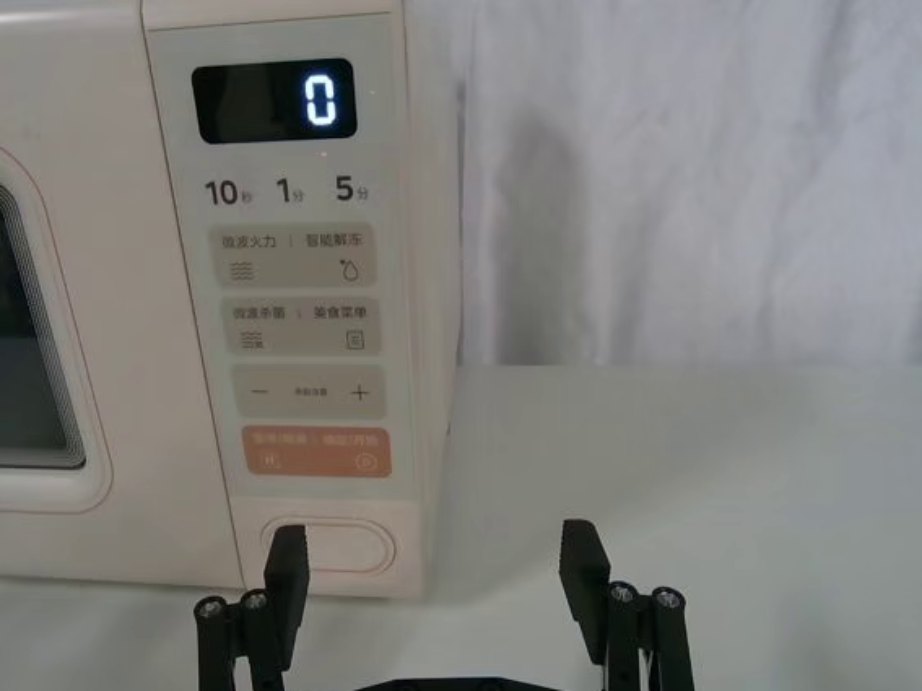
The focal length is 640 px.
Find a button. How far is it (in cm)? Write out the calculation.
Pixel: (269, 391)
Edges: (234, 391), (384, 391)
Size in the image = 384 - 234 = 150 px
Actual size ≈ 5.8 cm
Distance = focal length · actual size / size in the image = 640 · 5.8 / 150 = 24.7 cm
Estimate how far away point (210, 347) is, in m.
0.24
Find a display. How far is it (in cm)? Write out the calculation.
Pixel: (301, 98)
Edges: (195, 106), (354, 97)
Size in the image = √((354 - 195)² + (106 - 97)²) = 159 px
Actual size ≈ 5.2 cm
Distance = focal length · actual size / size in the image = 640 · 5.2 / 159 = 20.9 cm
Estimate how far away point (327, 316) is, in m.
0.23
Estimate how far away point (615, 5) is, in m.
0.49
